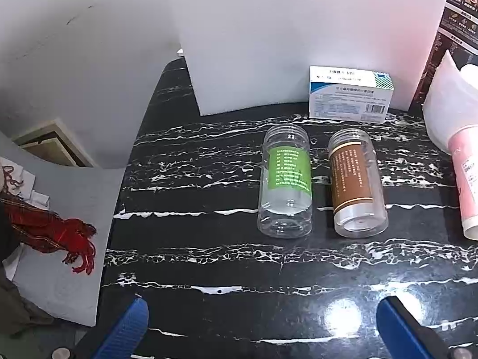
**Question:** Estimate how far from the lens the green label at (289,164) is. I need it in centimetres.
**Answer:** Somewhere near 29.8 cm.

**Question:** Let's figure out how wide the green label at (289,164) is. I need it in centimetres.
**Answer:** Around 4.8 cm across.

